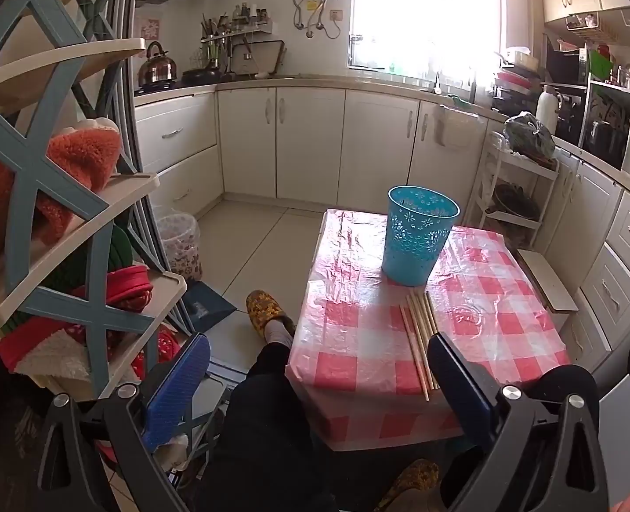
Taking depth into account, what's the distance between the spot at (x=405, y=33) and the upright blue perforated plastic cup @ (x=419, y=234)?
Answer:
about 69.0 in
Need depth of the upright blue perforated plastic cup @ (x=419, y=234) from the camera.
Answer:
about 16.6 in
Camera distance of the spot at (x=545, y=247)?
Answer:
about 37.9 in
